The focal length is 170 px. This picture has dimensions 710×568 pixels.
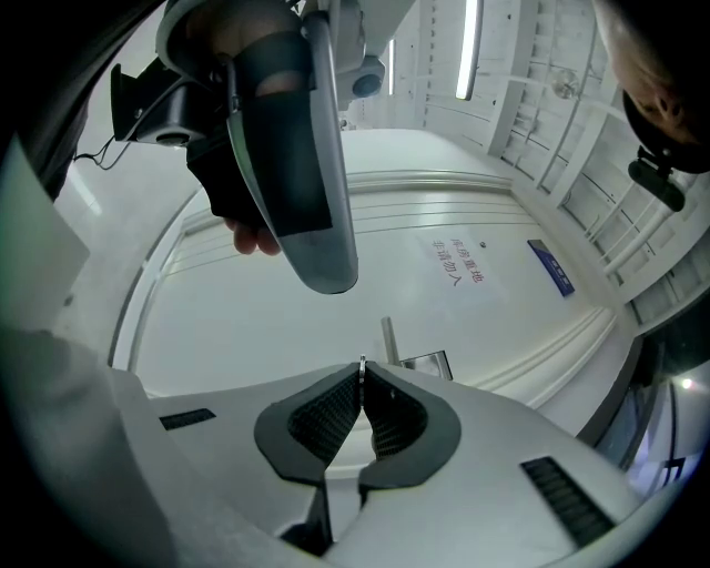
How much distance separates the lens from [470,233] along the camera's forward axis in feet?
1.797

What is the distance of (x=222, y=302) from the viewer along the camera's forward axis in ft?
1.401

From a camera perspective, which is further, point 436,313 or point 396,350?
point 436,313

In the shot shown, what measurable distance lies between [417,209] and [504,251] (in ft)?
1.222

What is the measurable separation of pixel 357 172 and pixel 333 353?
29.15 inches

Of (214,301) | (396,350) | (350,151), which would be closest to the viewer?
(396,350)

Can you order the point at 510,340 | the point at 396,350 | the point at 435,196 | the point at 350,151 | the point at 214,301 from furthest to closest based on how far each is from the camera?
the point at 350,151 → the point at 435,196 → the point at 214,301 → the point at 510,340 → the point at 396,350

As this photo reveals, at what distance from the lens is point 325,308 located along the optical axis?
415mm

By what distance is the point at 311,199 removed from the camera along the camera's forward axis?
0.042 m

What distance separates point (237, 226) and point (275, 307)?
381 mm

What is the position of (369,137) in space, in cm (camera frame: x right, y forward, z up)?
(10.0, 114.8, 123.6)

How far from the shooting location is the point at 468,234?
1.788 feet

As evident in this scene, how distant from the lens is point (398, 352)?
354mm

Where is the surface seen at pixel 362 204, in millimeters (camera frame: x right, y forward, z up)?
(17, 638, 317)

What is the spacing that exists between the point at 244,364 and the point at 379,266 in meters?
0.441

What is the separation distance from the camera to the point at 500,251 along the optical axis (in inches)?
19.76

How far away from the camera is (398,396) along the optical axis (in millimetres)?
69

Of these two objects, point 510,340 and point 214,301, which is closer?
point 510,340

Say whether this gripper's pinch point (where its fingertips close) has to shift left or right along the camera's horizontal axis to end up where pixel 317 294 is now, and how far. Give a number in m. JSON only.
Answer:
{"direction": "left", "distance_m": 0.099}

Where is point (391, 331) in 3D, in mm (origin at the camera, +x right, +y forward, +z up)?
(64, 318, -93)

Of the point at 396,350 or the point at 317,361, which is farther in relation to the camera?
the point at 317,361

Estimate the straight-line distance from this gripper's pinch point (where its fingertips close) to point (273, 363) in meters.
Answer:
0.332

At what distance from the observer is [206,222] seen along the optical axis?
611mm

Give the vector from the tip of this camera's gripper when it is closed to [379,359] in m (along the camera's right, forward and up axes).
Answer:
(0.055, 0.239, -0.114)

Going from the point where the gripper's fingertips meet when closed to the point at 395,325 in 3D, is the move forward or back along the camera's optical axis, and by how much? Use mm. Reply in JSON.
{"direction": "forward", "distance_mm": 281}

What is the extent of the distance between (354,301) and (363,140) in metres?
1.351

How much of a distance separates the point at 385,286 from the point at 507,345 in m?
0.367
